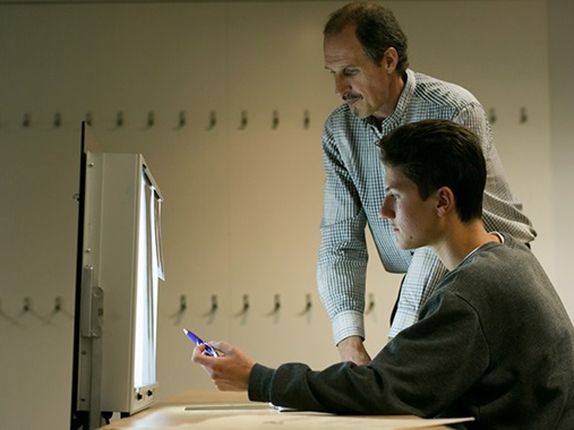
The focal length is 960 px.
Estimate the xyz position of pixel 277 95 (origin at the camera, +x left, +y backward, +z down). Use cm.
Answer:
(4, -464, -58)

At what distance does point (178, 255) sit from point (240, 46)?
1059mm

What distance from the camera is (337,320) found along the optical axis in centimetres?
215

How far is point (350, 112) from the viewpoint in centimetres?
231

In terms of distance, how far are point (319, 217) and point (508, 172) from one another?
0.92 meters

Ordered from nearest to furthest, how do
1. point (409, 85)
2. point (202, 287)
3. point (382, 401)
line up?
point (382, 401) → point (409, 85) → point (202, 287)

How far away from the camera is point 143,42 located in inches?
185

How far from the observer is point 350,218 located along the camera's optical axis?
234cm

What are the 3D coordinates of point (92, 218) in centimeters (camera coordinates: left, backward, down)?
(33, -163, 1)

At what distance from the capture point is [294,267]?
4516mm

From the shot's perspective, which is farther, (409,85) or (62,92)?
(62,92)

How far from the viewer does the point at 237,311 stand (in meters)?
4.50

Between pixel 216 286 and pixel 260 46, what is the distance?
1.19m

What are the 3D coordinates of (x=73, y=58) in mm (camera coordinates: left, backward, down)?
(1051, -4694, -770)

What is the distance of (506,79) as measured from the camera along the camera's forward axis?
4.63m

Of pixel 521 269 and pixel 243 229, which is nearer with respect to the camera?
pixel 521 269

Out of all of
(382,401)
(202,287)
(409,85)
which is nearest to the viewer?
(382,401)

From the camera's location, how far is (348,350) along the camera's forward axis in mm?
2068

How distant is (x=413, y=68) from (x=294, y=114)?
0.62m

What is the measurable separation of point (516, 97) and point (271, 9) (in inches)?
49.9

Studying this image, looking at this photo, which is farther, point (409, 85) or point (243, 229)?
point (243, 229)

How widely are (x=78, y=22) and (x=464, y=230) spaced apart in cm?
355

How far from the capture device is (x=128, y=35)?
185 inches
